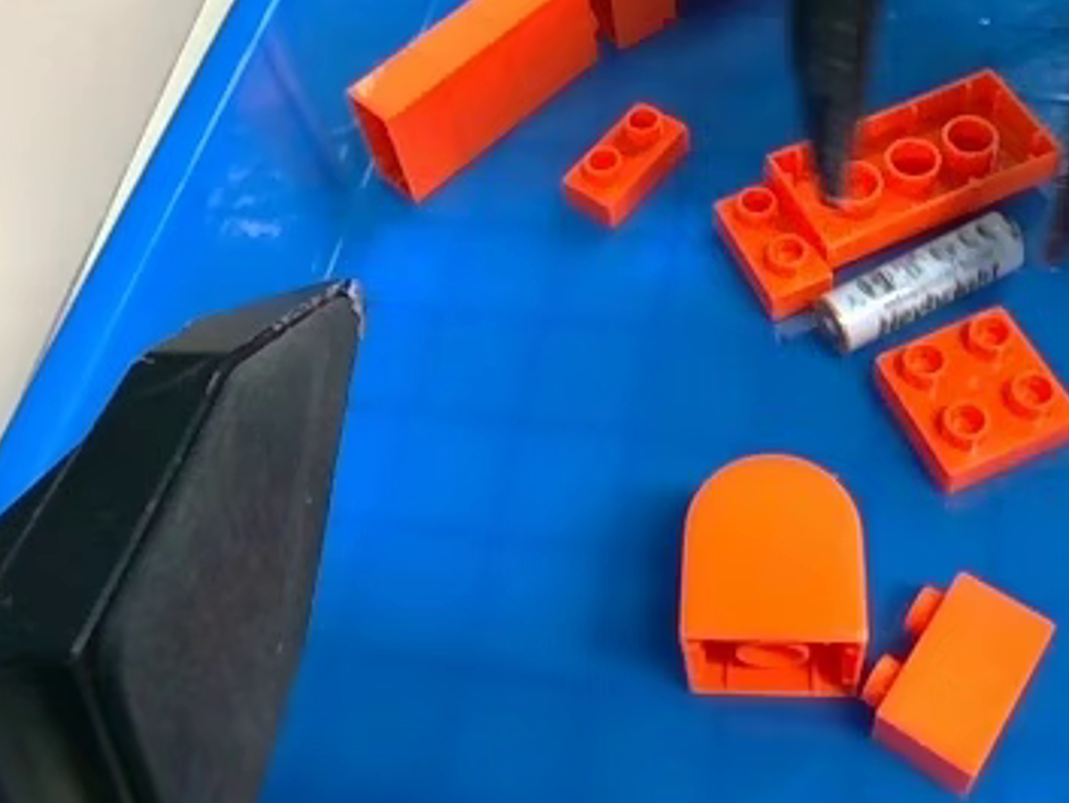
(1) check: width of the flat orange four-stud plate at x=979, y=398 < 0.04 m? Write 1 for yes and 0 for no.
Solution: 1
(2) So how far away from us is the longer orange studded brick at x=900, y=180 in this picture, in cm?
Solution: around 24.8 cm
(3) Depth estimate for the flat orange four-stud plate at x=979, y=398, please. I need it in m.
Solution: around 0.223 m
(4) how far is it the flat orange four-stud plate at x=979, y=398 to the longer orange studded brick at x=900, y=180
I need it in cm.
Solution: around 5.0 cm
